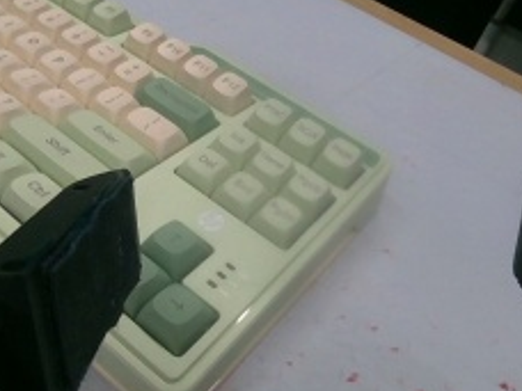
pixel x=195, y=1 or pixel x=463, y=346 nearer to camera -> pixel x=463, y=346
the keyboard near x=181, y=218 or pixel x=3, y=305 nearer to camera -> pixel x=3, y=305
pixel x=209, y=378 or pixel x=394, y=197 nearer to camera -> pixel x=209, y=378
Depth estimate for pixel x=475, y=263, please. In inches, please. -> 9.7
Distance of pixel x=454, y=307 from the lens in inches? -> 8.7
